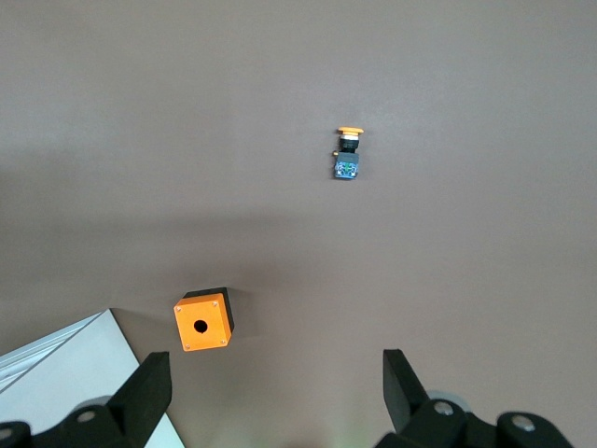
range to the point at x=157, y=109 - 563 mm
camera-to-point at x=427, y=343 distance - 628 mm
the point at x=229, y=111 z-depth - 562 mm
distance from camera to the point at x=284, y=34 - 540 mm
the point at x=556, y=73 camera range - 544 mm
